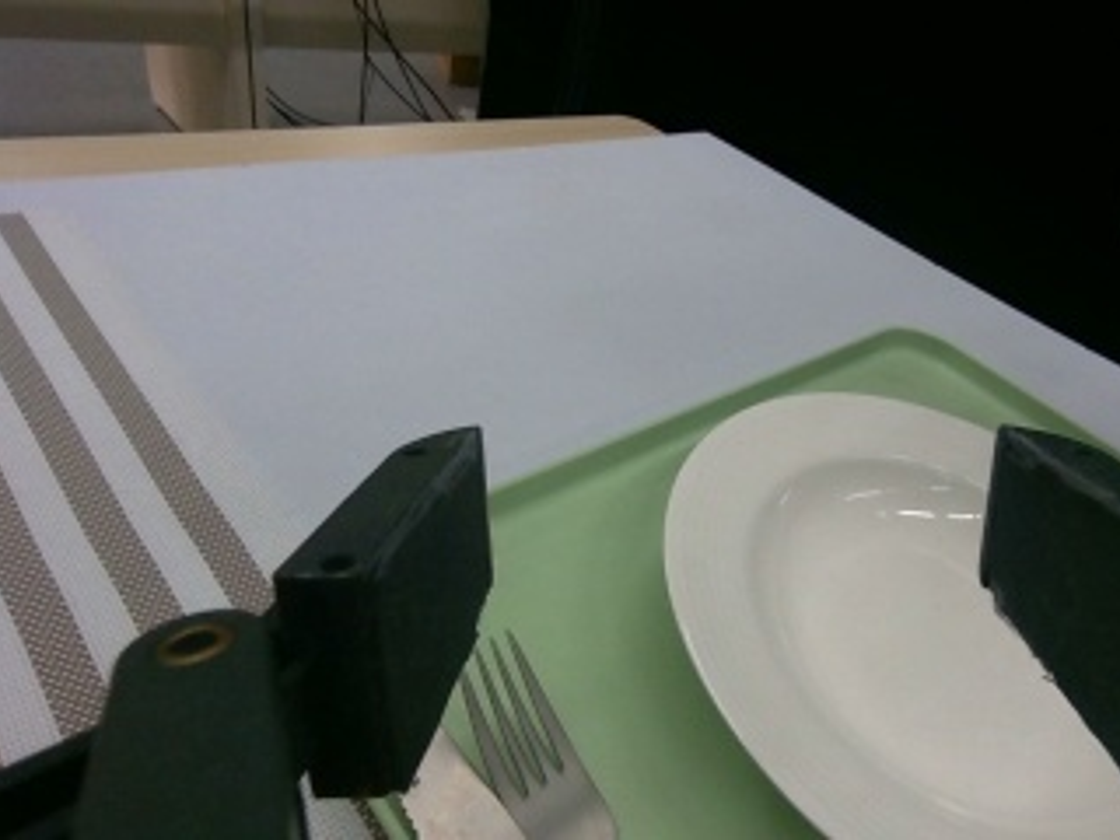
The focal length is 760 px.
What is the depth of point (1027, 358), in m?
0.501
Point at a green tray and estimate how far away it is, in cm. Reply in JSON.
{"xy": [579, 600], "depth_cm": 25.3}
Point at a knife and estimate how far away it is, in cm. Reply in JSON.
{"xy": [446, 806], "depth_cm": 19.1}
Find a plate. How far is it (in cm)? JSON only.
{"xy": [901, 715], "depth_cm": 24.9}
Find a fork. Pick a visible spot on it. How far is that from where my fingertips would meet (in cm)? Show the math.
Where the fingertips would meet: pixel (740, 470), depth ~ 11.4 cm
Fork: pixel (544, 785), depth ~ 20.2 cm
Forward = object depth - fingertip depth = 20.2 - 11.4 = 8.8 cm
Right of the fingertips ~ -4.5 cm
Down from the fingertips ~ 9.0 cm
Straight-line distance = sqrt(forward**2 + right**2 + down**2) = sqrt(8.8**2 + (-4.5)**2 + 9.0**2) = 13.4 cm
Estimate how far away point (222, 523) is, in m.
0.245
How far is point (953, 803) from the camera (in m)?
0.229
